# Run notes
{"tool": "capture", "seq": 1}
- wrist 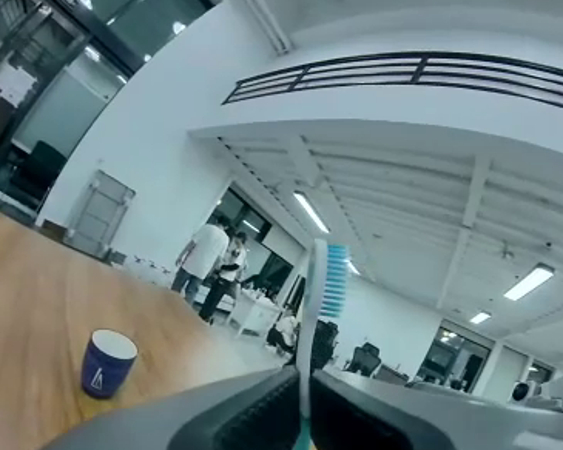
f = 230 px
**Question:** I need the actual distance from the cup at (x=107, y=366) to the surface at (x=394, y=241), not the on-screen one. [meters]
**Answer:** Approx. 4.30 meters.

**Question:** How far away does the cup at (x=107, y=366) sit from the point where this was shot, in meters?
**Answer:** Approx. 0.27 meters.

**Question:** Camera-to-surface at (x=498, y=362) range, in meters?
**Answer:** Approx. 3.77 meters.

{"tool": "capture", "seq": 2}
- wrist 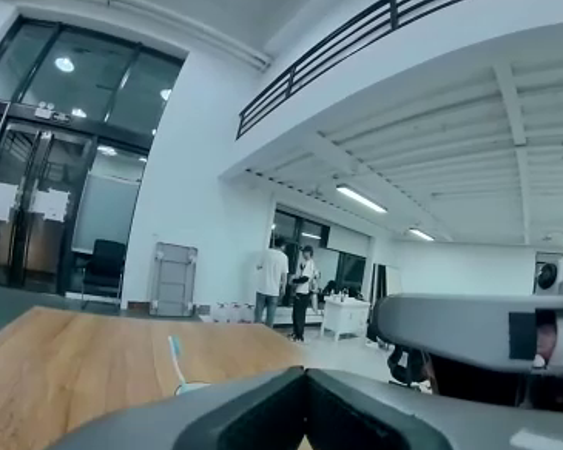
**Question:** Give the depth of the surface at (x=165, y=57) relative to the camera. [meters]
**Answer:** Approx. 3.97 meters.

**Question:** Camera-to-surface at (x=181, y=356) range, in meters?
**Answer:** Approx. 0.60 meters.

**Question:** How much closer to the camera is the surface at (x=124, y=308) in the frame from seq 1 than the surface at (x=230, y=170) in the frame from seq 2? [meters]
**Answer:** 3.21 meters.

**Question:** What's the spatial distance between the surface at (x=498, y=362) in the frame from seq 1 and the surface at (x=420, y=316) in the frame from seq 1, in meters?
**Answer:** Approx. 2.49 meters.

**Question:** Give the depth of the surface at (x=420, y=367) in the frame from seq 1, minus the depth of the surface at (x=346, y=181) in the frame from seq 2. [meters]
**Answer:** 0.76 meters.

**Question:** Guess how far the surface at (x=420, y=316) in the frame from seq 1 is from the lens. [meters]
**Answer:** Approx. 5.11 meters.

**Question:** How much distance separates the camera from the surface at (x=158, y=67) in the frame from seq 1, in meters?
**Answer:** Approx. 3.19 meters.

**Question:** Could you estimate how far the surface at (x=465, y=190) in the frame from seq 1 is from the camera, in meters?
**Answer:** Approx. 1.86 meters.

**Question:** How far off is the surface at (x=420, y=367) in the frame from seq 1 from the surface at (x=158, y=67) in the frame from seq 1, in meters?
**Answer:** Approx. 8.41 meters.

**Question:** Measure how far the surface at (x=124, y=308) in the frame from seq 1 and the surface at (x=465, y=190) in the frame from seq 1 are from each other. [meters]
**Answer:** Approx. 2.63 meters.

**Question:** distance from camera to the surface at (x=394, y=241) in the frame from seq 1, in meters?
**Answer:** Approx. 3.91 meters.

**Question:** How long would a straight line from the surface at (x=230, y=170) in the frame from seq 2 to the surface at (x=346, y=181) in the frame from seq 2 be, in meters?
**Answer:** Approx. 1.95 meters.

